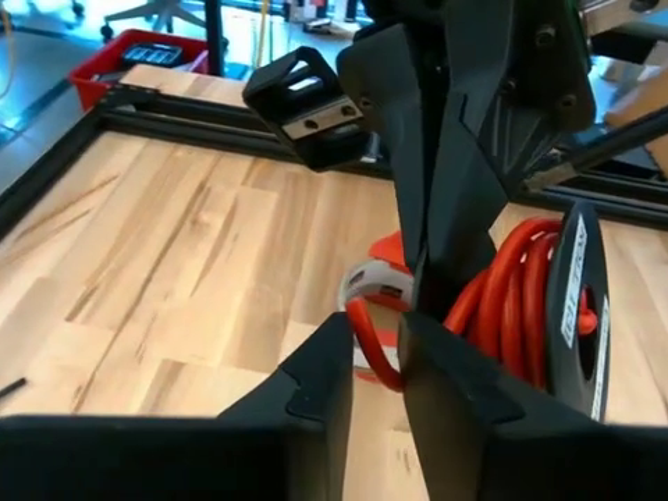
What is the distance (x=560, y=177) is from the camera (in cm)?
50.5

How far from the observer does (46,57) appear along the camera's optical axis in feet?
7.569

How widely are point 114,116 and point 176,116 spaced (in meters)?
0.071

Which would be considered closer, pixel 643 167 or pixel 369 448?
pixel 369 448

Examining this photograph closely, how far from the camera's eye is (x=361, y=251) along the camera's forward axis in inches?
17.70

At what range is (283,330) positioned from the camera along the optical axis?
37.3cm

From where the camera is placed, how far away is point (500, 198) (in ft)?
0.433

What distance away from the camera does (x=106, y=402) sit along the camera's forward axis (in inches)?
12.27

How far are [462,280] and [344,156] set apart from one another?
0.386ft

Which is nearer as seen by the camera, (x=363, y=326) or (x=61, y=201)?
(x=363, y=326)

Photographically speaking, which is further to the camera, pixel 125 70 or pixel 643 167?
pixel 125 70

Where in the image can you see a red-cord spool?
[543,320]

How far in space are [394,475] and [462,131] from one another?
25.8cm

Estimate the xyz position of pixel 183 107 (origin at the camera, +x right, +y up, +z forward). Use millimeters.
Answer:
(-190, 179, 562)

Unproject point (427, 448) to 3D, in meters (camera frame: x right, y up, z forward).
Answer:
(0.017, -0.035, 0.080)

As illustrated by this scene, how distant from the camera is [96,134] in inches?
20.85

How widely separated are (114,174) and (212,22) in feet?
5.706

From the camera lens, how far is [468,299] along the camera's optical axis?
0.374 feet
